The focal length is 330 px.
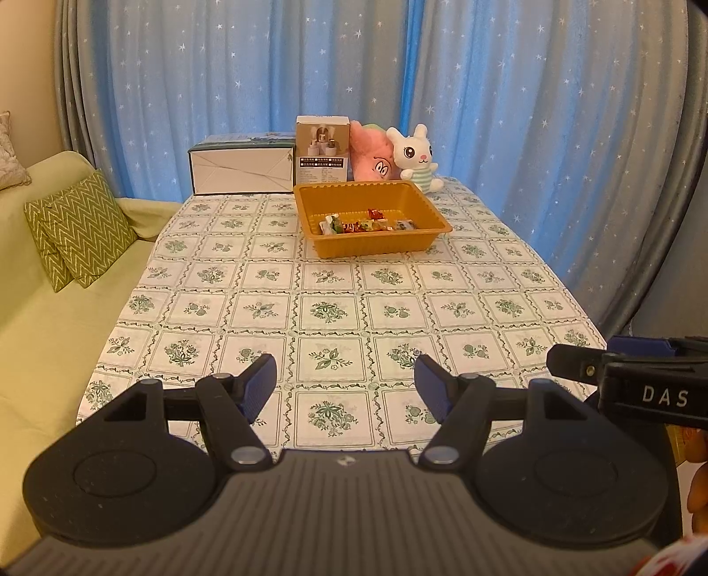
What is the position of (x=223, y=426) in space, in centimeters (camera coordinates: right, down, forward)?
(-2.9, 3.4, 6.8)

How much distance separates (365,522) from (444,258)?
24.30 inches

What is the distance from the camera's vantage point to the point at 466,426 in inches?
2.71

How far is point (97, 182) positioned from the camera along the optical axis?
1.06 m

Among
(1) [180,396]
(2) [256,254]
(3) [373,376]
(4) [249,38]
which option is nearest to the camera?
(1) [180,396]

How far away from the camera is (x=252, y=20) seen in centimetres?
81.3

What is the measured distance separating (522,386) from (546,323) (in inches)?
6.22

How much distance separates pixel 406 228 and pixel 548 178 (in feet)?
2.29

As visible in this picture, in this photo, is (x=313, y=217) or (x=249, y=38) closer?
(x=313, y=217)

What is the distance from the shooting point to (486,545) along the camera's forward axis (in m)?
0.04

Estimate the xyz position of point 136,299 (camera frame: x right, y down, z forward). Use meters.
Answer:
(-0.346, 0.033, 0.469)

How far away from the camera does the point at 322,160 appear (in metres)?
0.80

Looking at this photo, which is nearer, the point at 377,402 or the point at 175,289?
the point at 377,402

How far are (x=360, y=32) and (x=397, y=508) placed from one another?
3.675ft

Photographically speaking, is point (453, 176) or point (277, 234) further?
point (453, 176)

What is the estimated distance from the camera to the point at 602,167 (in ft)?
2.98

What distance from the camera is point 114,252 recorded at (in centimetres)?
110.2

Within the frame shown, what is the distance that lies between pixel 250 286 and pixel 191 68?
0.98 meters

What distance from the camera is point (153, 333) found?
1.379ft

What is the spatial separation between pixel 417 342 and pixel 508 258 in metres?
0.34

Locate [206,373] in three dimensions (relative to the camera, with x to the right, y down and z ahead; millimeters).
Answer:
(-175, 118, 379)

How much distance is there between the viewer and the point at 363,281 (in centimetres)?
55.3

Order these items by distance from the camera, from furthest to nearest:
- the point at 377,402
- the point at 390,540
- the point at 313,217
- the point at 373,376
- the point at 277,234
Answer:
the point at 313,217 → the point at 277,234 → the point at 373,376 → the point at 377,402 → the point at 390,540
